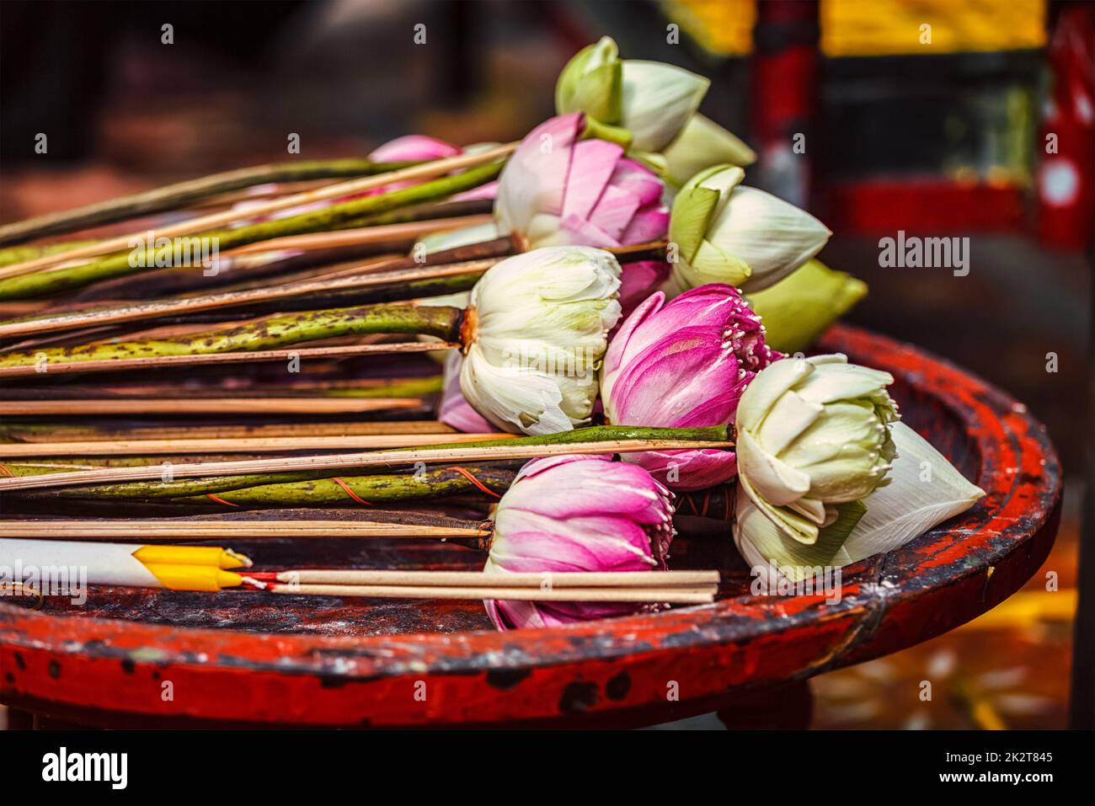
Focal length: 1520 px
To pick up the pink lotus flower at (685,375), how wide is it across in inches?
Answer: 3
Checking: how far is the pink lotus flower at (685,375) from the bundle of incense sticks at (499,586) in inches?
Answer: 4
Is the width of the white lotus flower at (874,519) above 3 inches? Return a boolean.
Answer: false
